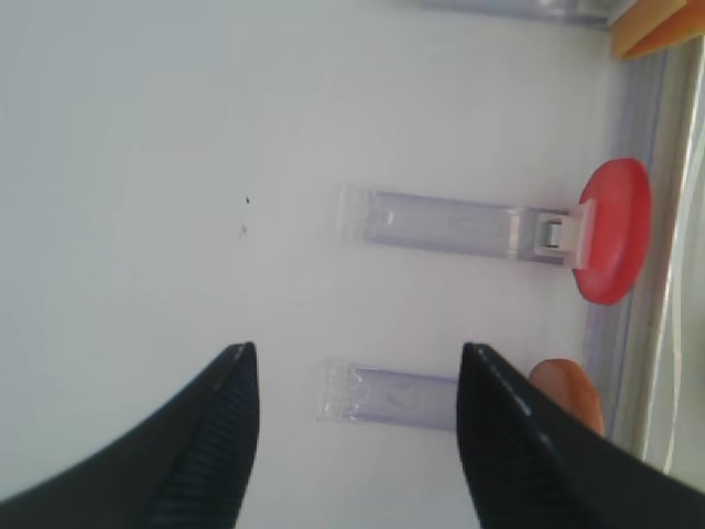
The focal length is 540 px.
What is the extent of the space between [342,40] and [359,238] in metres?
0.127

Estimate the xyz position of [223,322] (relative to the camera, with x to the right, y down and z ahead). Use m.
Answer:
(-0.086, 0.053, 0.353)

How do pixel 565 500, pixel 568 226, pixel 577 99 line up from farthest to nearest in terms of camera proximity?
pixel 577 99, pixel 568 226, pixel 565 500

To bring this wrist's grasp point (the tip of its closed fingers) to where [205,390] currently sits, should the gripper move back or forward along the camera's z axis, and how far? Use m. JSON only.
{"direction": "back", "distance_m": 0.028}

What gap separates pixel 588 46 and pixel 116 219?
1.054 ft

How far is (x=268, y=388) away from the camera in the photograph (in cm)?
35.3

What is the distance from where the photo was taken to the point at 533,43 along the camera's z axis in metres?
0.343

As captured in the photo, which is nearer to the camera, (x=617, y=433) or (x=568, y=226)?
(x=568, y=226)

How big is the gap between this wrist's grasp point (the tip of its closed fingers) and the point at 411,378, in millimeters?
240

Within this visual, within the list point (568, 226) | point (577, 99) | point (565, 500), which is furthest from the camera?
point (577, 99)

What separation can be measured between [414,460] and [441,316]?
94mm

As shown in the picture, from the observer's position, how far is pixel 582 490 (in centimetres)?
6.5

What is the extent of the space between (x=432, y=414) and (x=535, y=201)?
0.153 m

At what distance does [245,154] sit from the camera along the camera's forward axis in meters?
0.350

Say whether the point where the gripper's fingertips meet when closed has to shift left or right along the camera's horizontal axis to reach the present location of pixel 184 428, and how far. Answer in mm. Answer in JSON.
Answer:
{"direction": "left", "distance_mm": 26}

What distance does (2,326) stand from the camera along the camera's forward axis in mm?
357

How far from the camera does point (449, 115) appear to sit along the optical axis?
13.63 inches

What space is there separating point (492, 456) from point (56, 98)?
0.360 m

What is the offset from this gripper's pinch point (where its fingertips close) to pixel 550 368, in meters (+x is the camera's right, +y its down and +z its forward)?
(0.107, 0.042, 0.178)

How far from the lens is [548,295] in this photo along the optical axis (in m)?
0.348

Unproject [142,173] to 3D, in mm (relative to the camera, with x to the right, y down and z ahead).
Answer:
(-137, -44, 352)

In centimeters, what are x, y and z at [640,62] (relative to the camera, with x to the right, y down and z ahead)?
(17.9, -11.1, 34.0)

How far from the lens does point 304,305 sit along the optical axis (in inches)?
13.85

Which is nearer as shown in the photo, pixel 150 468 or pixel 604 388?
pixel 150 468

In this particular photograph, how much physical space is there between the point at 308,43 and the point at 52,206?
0.197 m

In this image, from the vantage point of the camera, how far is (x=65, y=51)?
35.0cm

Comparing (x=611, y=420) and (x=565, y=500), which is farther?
(x=611, y=420)
